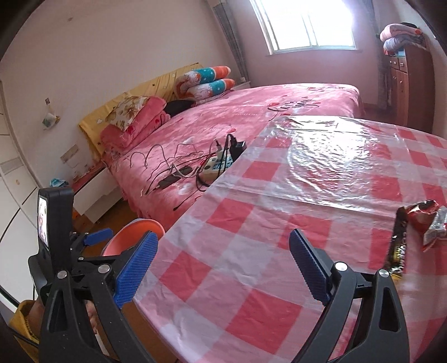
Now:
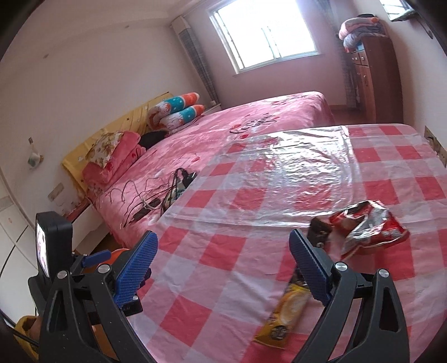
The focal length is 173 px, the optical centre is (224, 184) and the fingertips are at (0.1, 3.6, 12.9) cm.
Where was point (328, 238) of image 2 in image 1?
[406, 229]
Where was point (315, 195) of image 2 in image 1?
[387, 186]
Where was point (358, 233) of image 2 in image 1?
[437, 226]
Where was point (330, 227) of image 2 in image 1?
[407, 219]
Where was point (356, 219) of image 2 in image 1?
[429, 215]
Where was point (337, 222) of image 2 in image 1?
[412, 215]
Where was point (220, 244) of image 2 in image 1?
[301, 225]
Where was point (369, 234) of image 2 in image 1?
[444, 228]
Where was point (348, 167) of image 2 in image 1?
[409, 166]
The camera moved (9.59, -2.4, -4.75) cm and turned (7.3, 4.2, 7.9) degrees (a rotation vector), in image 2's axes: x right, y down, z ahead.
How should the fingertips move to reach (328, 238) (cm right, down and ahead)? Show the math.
In image 1: (406, 229)
Lens distortion: too large to triangulate
Estimated depth ≈ 17.5 cm
Right of the camera ≈ 12.6 cm
Down from the camera ≈ 6.6 cm
Offset = (right, down, depth) − fingertips = (12.6, 6.6, 17.5) − (0.1, 3.6, 12.9) = (12.5, 3.0, 4.6) cm
Would the fingertips close on that exact spot? no
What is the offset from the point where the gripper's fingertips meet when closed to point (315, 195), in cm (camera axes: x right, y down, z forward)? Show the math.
In image 1: (387, 186)
Lens distortion: too large to triangulate
Estimated depth ≈ 24.1 cm
Right of the camera ≈ 14.0 cm
Down from the camera ≈ 1.6 cm
Offset = (right, down, depth) − fingertips = (14.0, 1.6, 24.1) − (0.1, 3.6, 12.9) = (13.9, -2.0, 11.2) cm
Would the fingertips close on that exact spot? no
